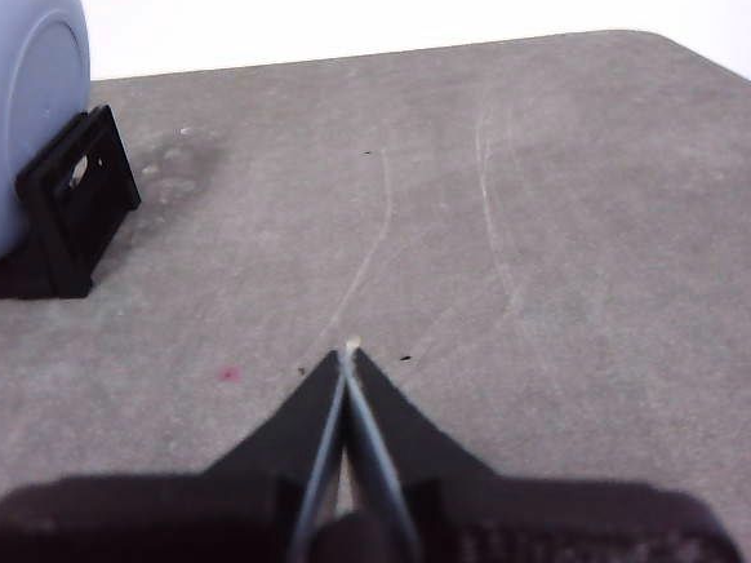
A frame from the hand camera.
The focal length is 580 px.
### From the tips of the fingers, how far is it to the plate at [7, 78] (inches)? Roughly is fine.
about 10 in

